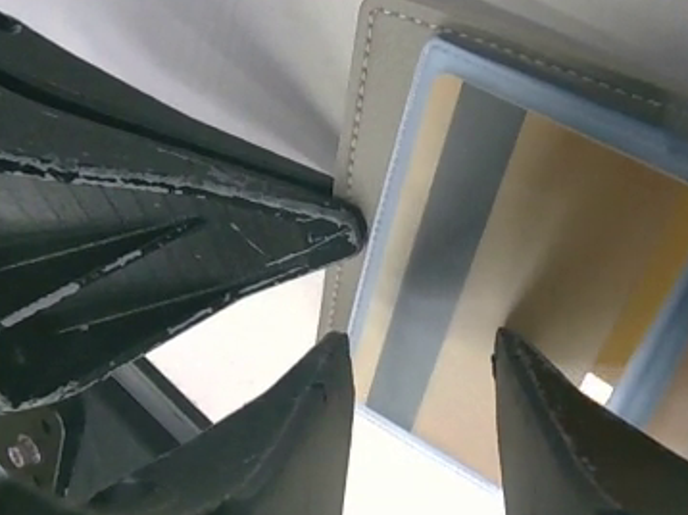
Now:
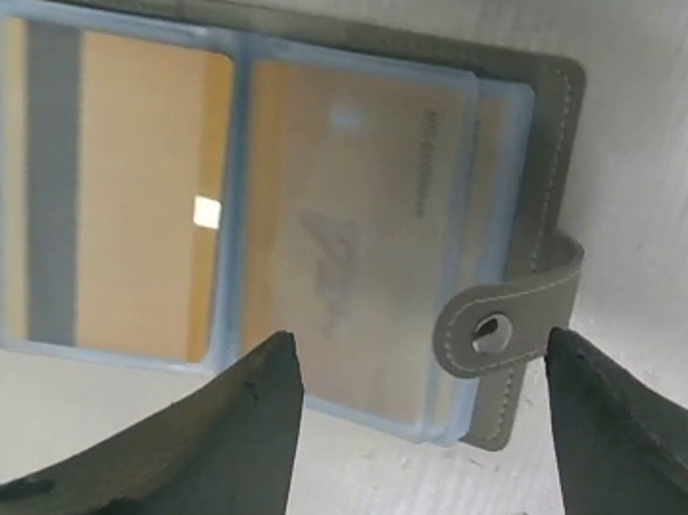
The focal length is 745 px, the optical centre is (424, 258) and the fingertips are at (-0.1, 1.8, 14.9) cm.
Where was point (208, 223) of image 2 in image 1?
[595, 397]
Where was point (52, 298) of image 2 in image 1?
[403, 381]
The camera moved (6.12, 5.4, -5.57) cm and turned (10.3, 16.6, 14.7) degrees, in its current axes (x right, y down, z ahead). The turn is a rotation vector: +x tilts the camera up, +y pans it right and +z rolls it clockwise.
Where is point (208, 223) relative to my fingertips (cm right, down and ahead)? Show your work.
Same point in image 1: (595, 397)
Lens distortion: small
Without the rotation = (595, 397) rotated by (-10.3, -16.6, -14.7) degrees = (428, 513)
Disparity in y = 513 - 223 = 290 px
Pixels from centre = 513 - 258 = 255 px
Depth = (focal length × move down - pixels from centre × move ahead) / disparity = (745 × 5.4 - 255 × (-5.57)) / 290 = (4023 - (-1420.35)) / 290 = 5443.35 / 290 = 18.8 cm
Right of the camera = (x - centre x) × depth / focal length = (208 - 424) × 18.8 / 745 = -5.5 cm
Down from the camera = (y - centre y) × depth / focal length = (223 - 258) × 18.8 / 745 = -0.9 cm
Offset = (right, down, depth) - fingertips = (-5.5, -0.9, 18.8) - (-0.1, 1.8, 14.9) = (-5.4, -2.7, 3.9) cm
Between the fingers? no
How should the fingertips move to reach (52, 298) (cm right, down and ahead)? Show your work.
Same point in image 1: (403, 381)
Lens distortion: small
Without the rotation = (403, 381) rotated by (-10.3, -16.6, -14.7) degrees = (229, 564)
Disparity in y = 564 - 298 = 266 px
Pixels from centre = 564 - 258 = 306 px
Depth = (focal length × move down - pixels from centre × move ahead) / disparity = (745 × 5.4 - 306 × (-5.57)) / 266 = (4023 - (-1704.42)) / 266 = 5727.42 / 266 = 21.5 cm
Right of the camera = (x - centre x) × depth / focal length = (52 - 424) × 21.5 / 745 = -10.7 cm
Down from the camera = (y - centre y) × depth / focal length = (298 - 258) × 21.5 / 745 = 1.2 cm
Offset = (right, down, depth) - fingertips = (-10.7, 1.2, 21.5) - (-0.1, 1.8, 14.9) = (-10.6, -0.6, 6.6) cm
Between the fingers? no
